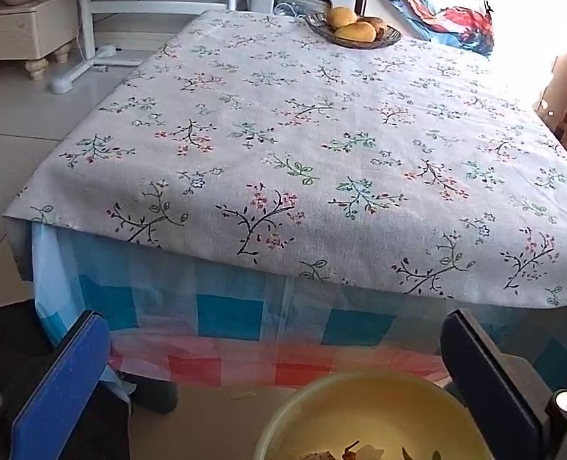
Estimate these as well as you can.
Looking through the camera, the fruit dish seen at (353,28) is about 53.5 centimeters away.
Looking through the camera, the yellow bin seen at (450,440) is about 35.6 centimeters away.
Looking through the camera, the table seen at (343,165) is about 30.8 centimeters away.
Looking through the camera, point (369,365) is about 39.3 centimeters away.
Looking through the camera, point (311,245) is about 26.7 centimeters away.
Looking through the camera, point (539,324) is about 32.1 centimeters away.
